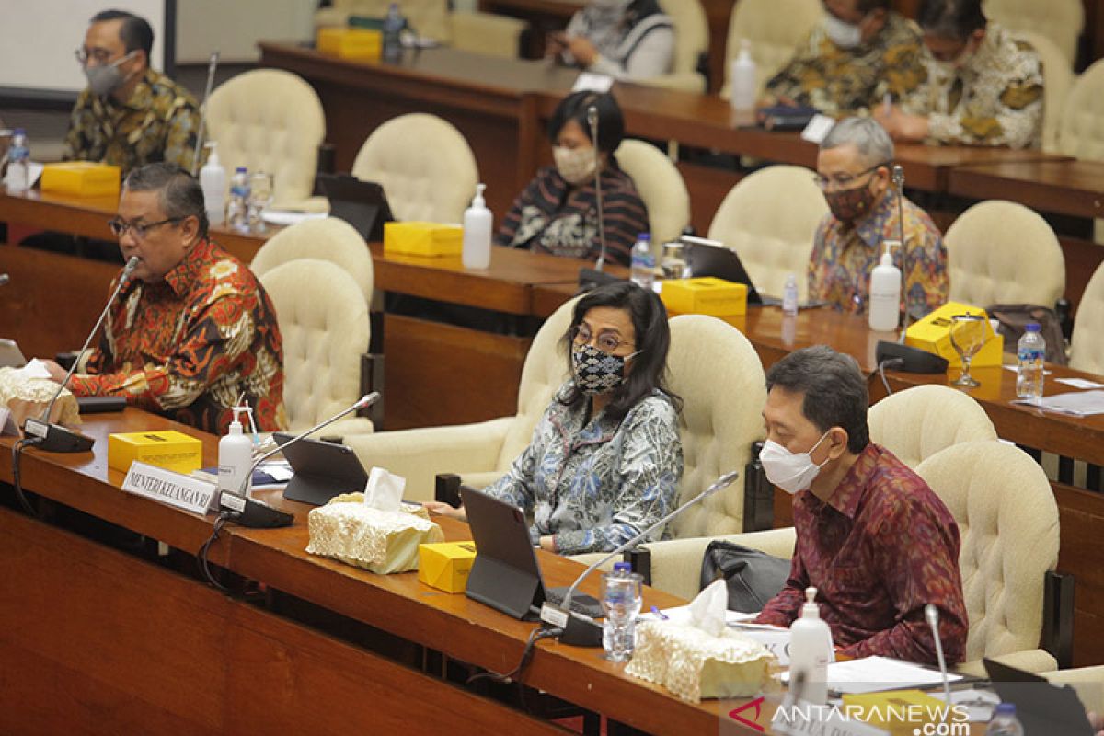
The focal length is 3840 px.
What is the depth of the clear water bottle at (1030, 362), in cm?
885.9
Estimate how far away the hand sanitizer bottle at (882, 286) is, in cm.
1011.7
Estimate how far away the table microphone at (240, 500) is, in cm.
714.8
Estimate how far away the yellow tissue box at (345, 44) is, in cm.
1837.5
